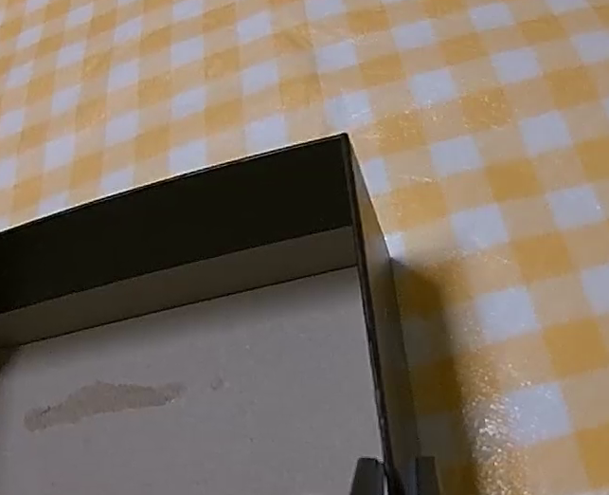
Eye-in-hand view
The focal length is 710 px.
The distance from the camera to the point at <91, 340> comes out to 279 mm.
The range from the camera to the point at <440, 199> is 275 mm.
As for the point at <155, 362> and the point at <156, 212>, the farther away is the point at <155, 362>.
The camera is separated from the point at <441, 63> by 315 mm.
The camera sees the point at <497, 447> at a depth of 216 mm.
The image puts the point at <276, 123> at a depth of 323 mm.
As the crow flies, the point at <155, 362> to the point at <497, 447> is 131 mm.
